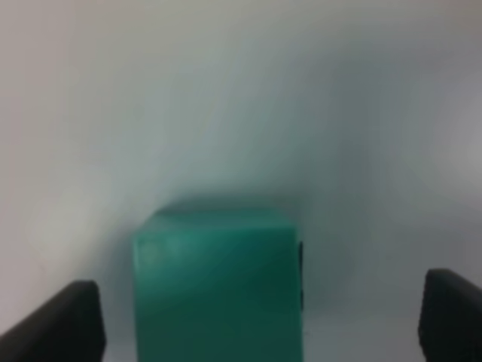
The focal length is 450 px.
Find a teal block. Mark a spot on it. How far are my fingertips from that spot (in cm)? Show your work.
Where the fingertips would meet: at (257, 300), depth ~ 12.0 cm
Teal block: at (218, 289), depth ~ 10.8 cm
Forward = object depth - fingertip depth = 10.8 - 12.0 = -1.2 cm
Right of the fingertips ~ -1.0 cm
Down from the fingertips ~ -0.6 cm
Total distance = sqrt(forward**2 + right**2 + down**2) = sqrt((-1.2)**2 + (-1.0)**2 + (-0.6)**2) = 1.7 cm
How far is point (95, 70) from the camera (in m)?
0.140
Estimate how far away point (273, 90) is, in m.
0.142
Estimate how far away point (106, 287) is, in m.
0.140
